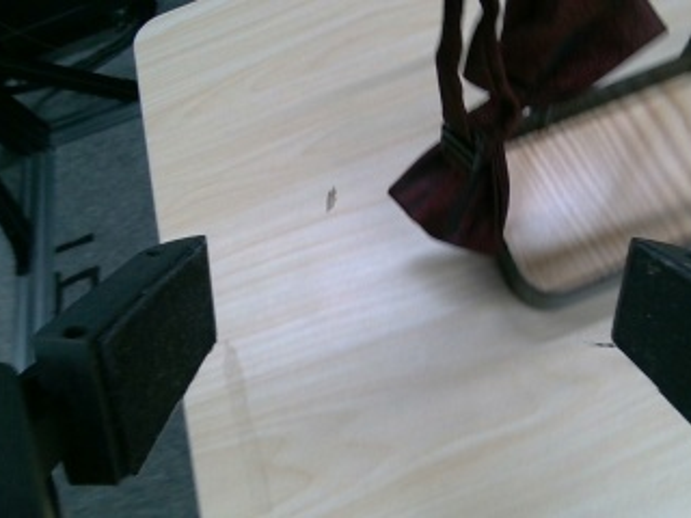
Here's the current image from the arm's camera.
The depth offset of the spot at pixel (70, 175) relative to the spot at pixel (543, 387) is 0.99 meters.
Relative to the camera, the spot at pixel (417, 89) is deeper than the spot at pixel (478, 342) by 0.07 meters.
Between the spot at pixel (70, 175) and the spot at pixel (376, 33), the distance is 1.12 meters.
Relative to the camera, the spot at pixel (376, 33) sits at a depth of 0.33 meters.
Looking through the camera, the spot at pixel (374, 52) is about 0.32 meters away.
From the viewpoint of this photo, the spot at pixel (422, 78) is 0.30 meters away.
